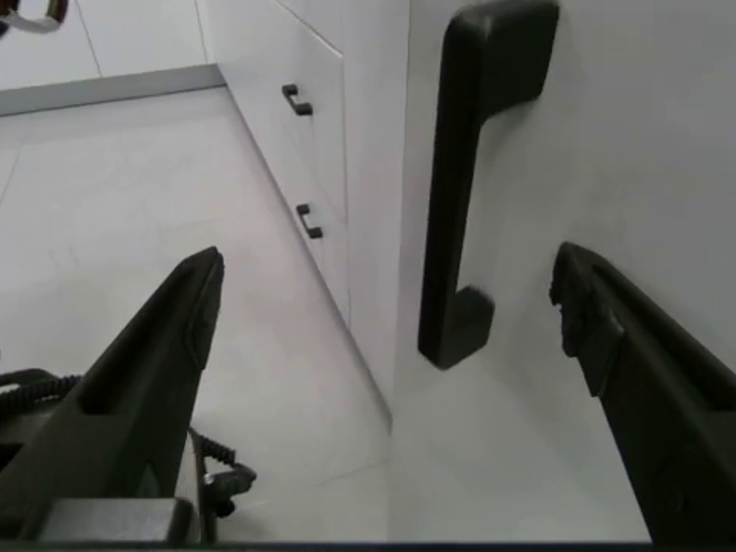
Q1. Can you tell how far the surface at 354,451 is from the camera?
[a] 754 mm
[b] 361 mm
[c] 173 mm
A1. [a]

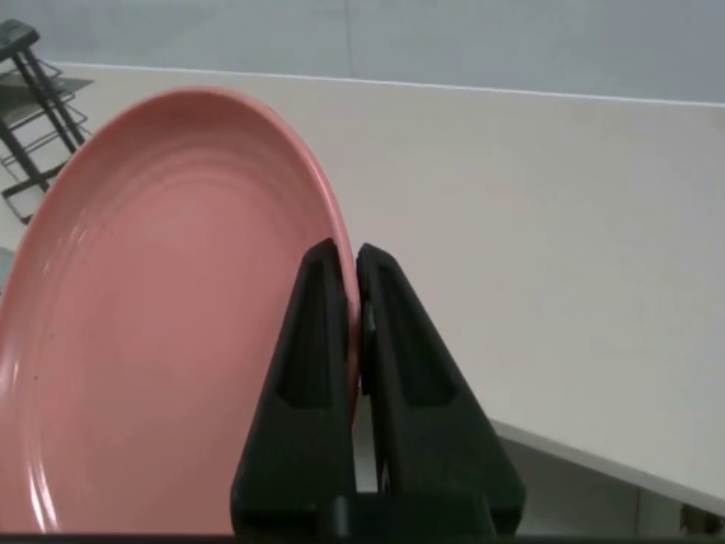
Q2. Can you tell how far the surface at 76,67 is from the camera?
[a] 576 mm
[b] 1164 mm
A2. [b]

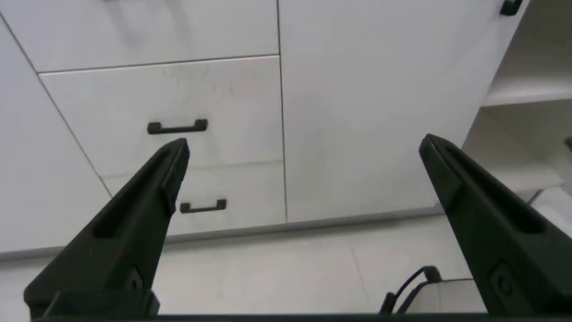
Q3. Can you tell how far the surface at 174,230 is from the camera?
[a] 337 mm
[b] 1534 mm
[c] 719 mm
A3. [c]

